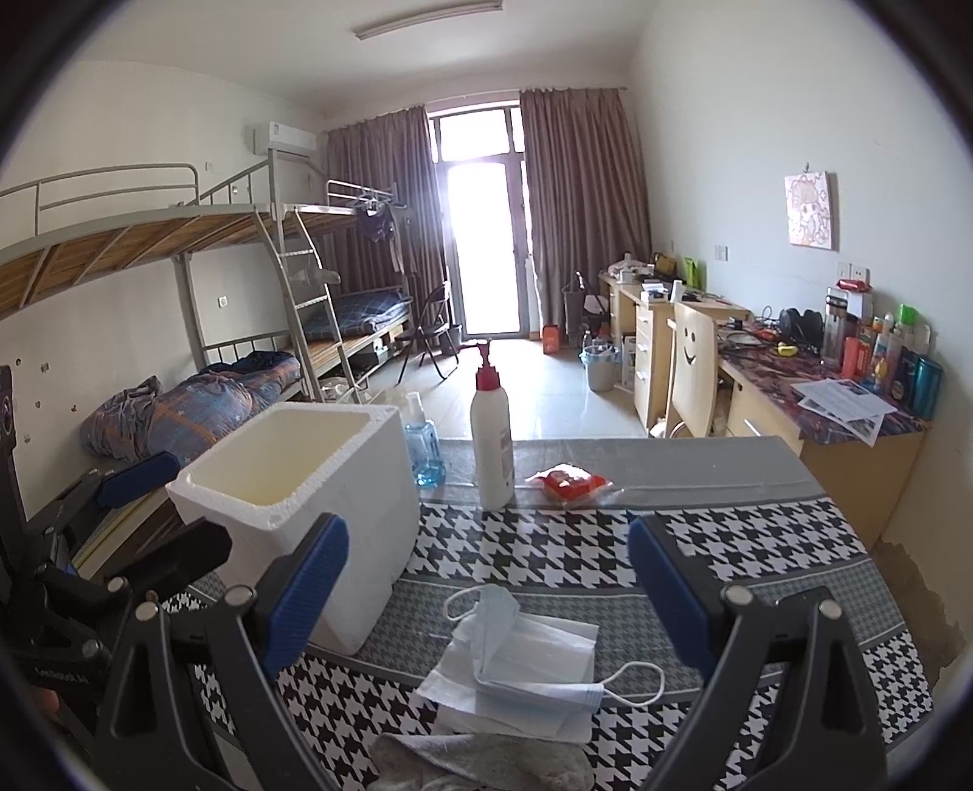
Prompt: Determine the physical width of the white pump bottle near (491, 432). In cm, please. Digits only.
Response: 4.3

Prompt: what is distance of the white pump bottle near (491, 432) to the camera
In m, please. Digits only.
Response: 0.400

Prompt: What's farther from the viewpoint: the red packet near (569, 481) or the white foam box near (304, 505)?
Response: red packet

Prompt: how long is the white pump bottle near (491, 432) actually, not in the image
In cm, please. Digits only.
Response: 19.4

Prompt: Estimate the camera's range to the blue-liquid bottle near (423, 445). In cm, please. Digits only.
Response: 47.9

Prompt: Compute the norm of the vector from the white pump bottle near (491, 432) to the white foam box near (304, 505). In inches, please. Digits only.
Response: 8.8

